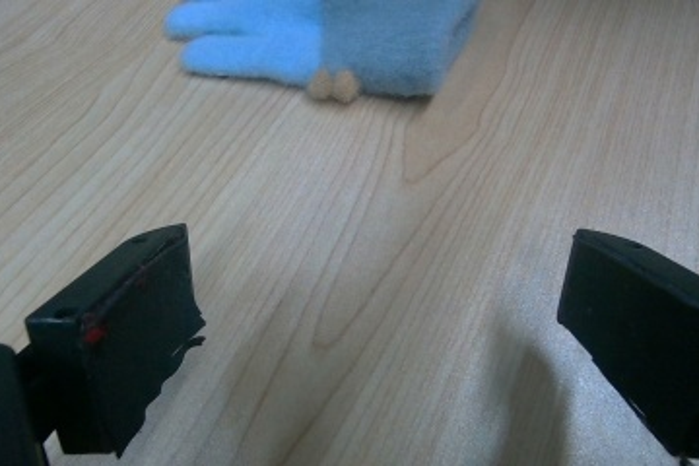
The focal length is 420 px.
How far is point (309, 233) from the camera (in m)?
0.13
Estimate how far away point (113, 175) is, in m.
0.15
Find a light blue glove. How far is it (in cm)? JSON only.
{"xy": [342, 47], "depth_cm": 14.9}
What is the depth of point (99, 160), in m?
0.15
